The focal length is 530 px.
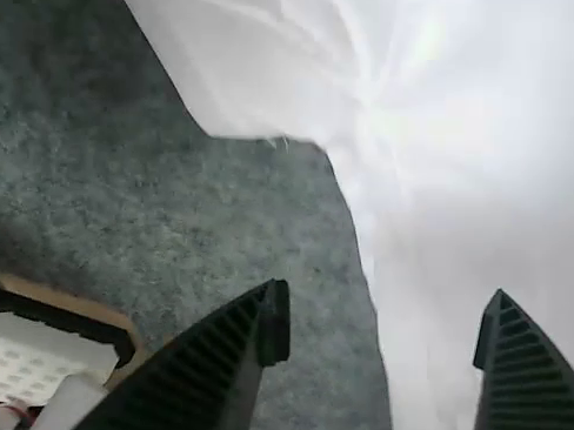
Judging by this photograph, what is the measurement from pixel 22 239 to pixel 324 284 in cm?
12.4

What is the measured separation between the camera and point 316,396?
0.25 metres

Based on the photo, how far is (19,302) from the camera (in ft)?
0.80

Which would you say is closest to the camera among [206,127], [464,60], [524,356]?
[524,356]

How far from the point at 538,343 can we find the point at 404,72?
0.10 m

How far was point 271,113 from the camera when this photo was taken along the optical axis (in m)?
0.18

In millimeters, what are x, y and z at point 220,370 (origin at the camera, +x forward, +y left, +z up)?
(101, 12, -29)

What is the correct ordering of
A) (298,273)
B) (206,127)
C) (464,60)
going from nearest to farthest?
1. (464,60)
2. (206,127)
3. (298,273)

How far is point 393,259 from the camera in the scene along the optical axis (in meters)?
0.20

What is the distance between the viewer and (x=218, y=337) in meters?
0.11

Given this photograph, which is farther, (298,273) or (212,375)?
(298,273)

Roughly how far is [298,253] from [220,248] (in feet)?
0.10

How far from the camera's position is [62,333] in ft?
0.80

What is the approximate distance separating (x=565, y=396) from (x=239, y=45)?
0.14 m

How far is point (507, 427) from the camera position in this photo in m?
0.08

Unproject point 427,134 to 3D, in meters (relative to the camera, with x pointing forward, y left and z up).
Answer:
(0.177, -0.048, 0.027)

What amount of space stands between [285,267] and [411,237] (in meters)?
0.05

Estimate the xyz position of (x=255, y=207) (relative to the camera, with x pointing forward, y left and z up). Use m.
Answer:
(0.202, 0.012, 0.003)

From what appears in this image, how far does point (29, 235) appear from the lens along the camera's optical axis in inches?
8.80

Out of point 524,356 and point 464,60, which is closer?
point 524,356

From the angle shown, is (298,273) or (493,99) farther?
(298,273)

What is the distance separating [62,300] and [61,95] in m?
0.10

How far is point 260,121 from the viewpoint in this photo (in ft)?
0.60
